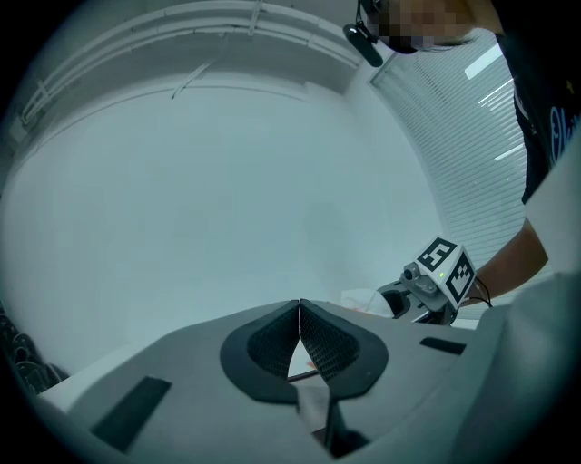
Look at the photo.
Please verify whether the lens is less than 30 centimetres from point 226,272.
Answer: no
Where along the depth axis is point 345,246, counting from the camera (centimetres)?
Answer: 62.2 centimetres
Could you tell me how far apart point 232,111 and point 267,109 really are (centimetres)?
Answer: 21.5 centimetres
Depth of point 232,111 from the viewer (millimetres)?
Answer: 611 millimetres
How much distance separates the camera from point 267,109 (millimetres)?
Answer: 684 millimetres
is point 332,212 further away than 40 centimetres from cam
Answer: yes
